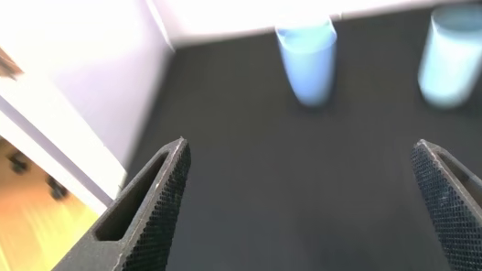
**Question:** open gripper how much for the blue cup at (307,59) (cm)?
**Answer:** approx. 7.2 centimeters

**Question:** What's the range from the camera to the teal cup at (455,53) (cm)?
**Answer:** approx. 36.0 centimeters

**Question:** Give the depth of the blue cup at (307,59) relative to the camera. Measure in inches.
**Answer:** approx. 15.8 inches

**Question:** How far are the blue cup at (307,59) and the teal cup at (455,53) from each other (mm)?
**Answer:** approx. 183 millimeters

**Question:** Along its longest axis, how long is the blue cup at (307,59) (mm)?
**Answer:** approx. 128 millimeters

